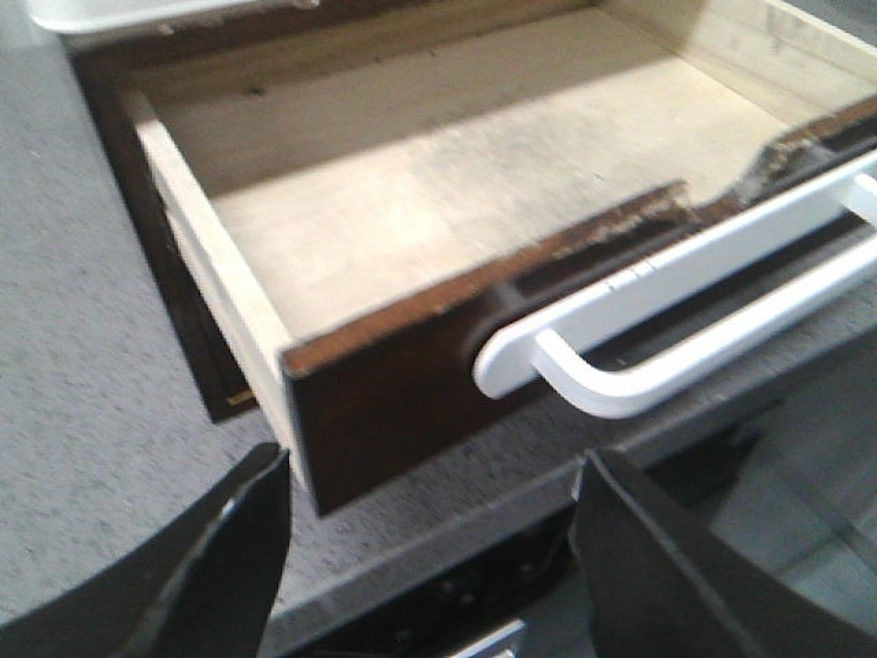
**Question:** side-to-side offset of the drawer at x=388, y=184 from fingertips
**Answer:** Approximately 0.8 in to the left.

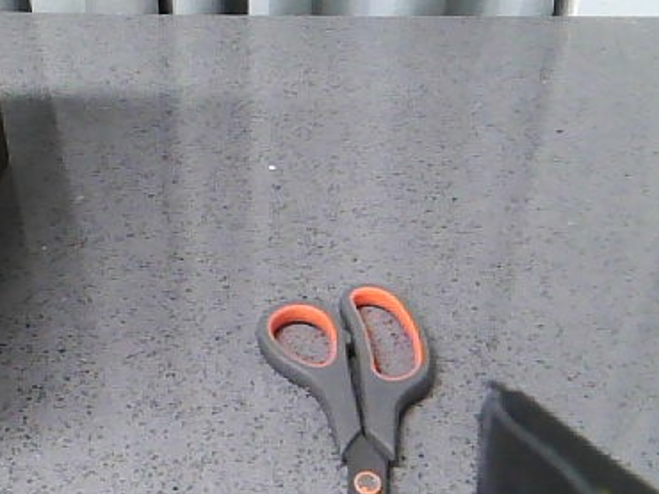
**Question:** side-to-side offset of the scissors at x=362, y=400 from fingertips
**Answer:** Approximately 2.3 in to the right.

